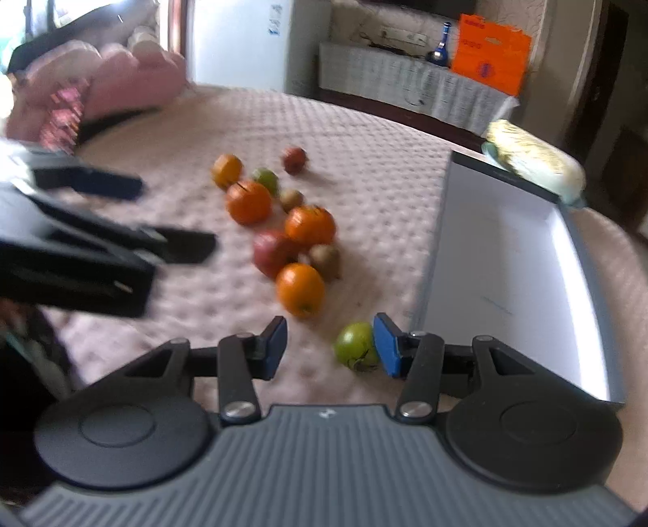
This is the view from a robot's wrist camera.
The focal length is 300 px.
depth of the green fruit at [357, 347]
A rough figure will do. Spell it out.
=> one hundred sixty-three millimetres
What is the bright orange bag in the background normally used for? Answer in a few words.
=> carrying items
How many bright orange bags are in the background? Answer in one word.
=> One
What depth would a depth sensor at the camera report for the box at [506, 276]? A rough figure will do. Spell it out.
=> two hundred forty-nine millimetres
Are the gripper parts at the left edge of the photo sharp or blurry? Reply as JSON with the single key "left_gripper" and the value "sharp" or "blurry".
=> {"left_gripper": "blurry"}
